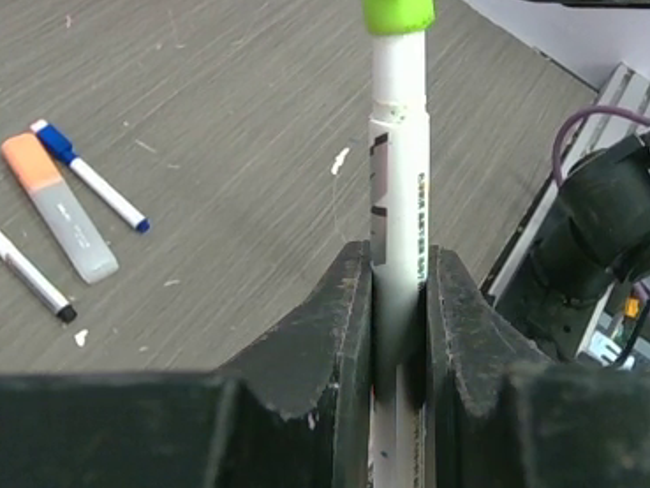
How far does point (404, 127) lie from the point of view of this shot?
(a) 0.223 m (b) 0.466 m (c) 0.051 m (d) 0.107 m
(d) 0.107 m
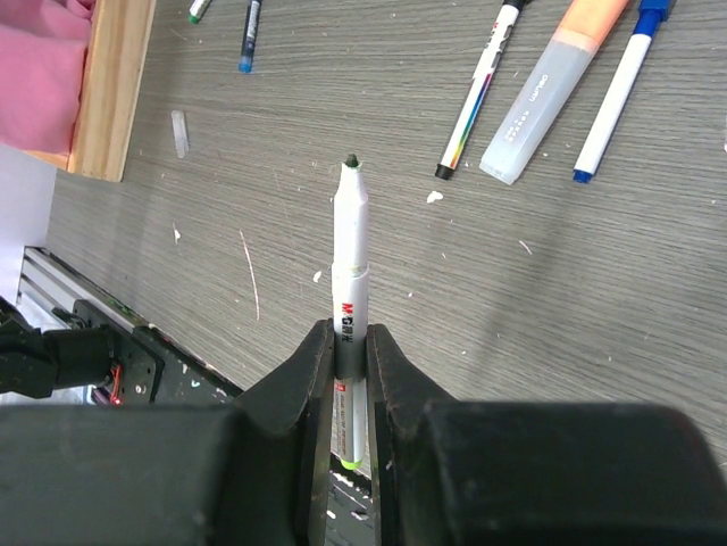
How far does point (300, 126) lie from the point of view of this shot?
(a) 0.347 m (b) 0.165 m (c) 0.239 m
(a) 0.347 m
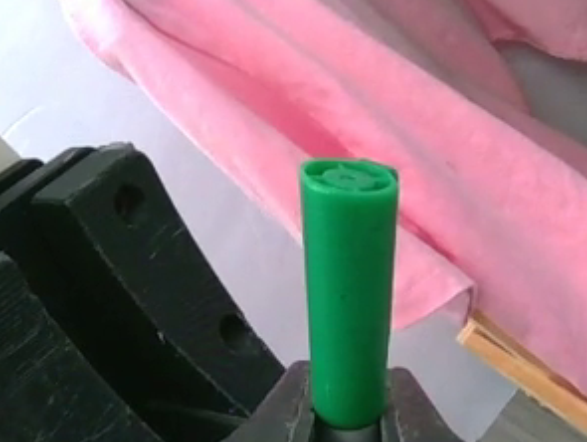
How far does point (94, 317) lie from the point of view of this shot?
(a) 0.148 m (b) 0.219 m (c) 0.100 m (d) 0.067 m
(a) 0.148 m
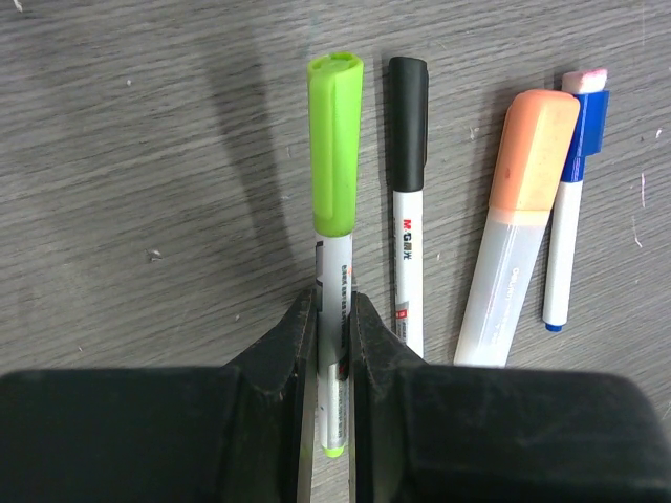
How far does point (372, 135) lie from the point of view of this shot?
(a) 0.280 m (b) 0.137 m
(b) 0.137 m
